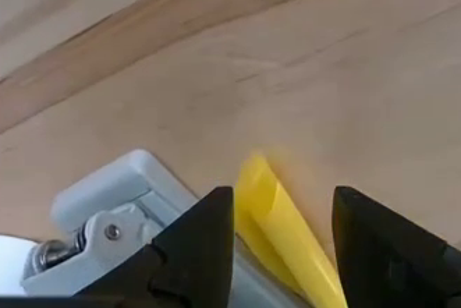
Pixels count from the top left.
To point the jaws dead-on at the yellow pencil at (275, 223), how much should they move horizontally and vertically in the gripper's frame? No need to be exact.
Left by 0 cm, down by 1 cm
